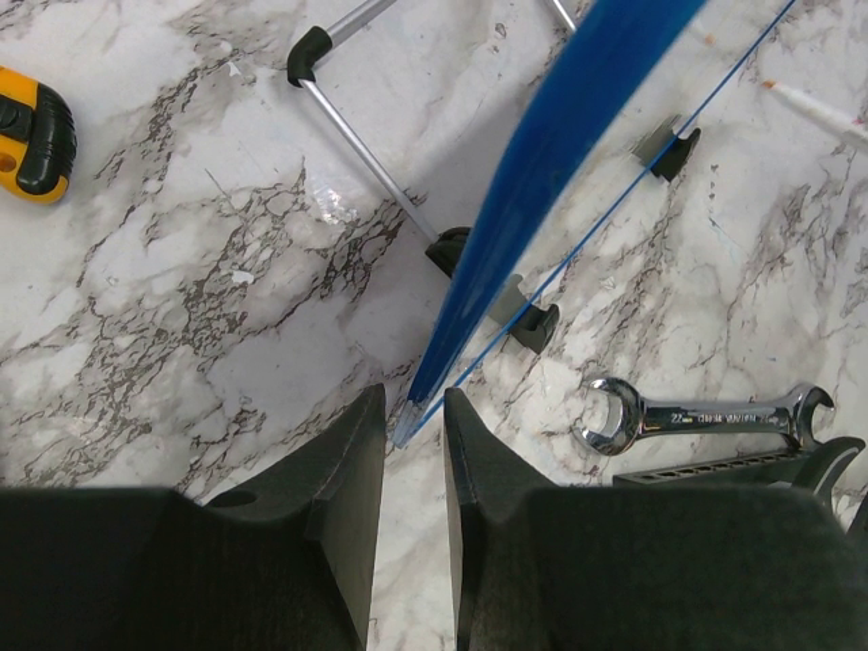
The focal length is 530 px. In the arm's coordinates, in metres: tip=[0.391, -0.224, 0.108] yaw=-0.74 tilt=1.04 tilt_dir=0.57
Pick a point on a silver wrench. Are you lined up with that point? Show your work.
Silver wrench: pixel (638, 419)
Spot straight below the gripper: (338, 396)
Offset right in the picture ≈ 0.164 m
Offset up in the picture ≈ -0.014 m
Picture right, in the arm's axes = (cos(yaw), sin(yaw)) = (cos(-0.74), sin(-0.74)) = (0.738, -0.674)
Picture up, in the arm's axes = (-sin(yaw), cos(yaw)) = (0.674, 0.738)
Move = offset right * picture right + offset up * picture up = 0.164 * (0.738, -0.674) + (-0.014) * (0.674, 0.738) = (0.112, -0.121) m
New position = tip + move = (0.391, -0.224) + (0.112, -0.121) = (0.503, -0.345) m
Length of the move = sqrt(0.112^2 + (-0.121)^2) = 0.165 m
Lined up (within 0.02 m)? 0.165 >= 0.02, so no
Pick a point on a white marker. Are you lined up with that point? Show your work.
White marker: pixel (794, 98)
Spot straight below the gripper: (338, 396)
Offset right in the picture ≈ 0.326 m
Offset up in the picture ≈ 0.212 m
Picture right, in the arm's axes = (cos(yaw), sin(yaw)) = (cos(-0.74), sin(-0.74)) = (0.738, -0.674)
Picture up, in the arm's axes = (-sin(yaw), cos(yaw)) = (0.674, 0.738)
Move = offset right * picture right + offset up * picture up = 0.326 * (0.738, -0.674) + 0.212 * (0.674, 0.738) = (0.383, -0.063) m
New position = tip + move = (0.391, -0.224) + (0.383, -0.063) = (0.774, -0.287) m
Length of the move = sqrt(0.383^2 + (-0.063)^2) = 0.388 m
Lined up (within 0.02 m)? 0.388 >= 0.02, so no
